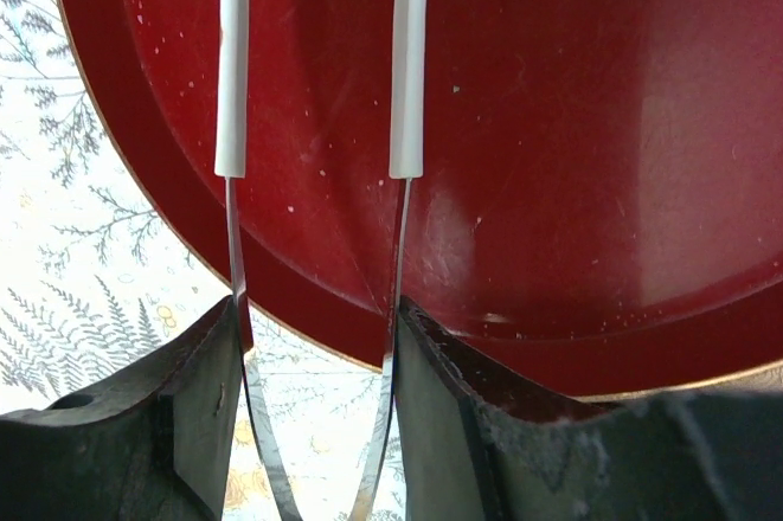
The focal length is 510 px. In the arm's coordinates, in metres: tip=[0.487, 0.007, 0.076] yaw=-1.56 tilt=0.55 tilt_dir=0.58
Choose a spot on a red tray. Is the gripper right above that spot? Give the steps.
Red tray: at (613, 242)
Spot straight below the gripper: (370, 224)
Gap right in the image ~ 0.087 m
Gap up in the image ~ 0.003 m
Image right, in the arm's axes = (cos(yaw), sin(yaw)) = (cos(-1.56), sin(-1.56)) = (0.011, -1.000)
Image up, in the arm's axes = (-sin(yaw), cos(yaw)) = (1.000, 0.011)
Move = gap right * image right + gap up * image up = 0.087 * (0.011, -1.000) + 0.003 * (1.000, 0.011) = (0.004, -0.087) m
Target = tip + move = (0.487, 0.007) + (0.004, -0.087) = (0.491, -0.080) m
Length of the move = sqrt(0.004**2 + (-0.087)**2) = 0.087 m
Lined up (within 0.02 m)? 0.087 >= 0.02, so no
